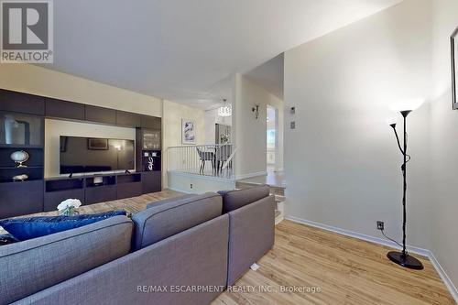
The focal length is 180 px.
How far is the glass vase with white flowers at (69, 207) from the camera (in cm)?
185.2
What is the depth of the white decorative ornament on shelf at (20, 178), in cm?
342.2
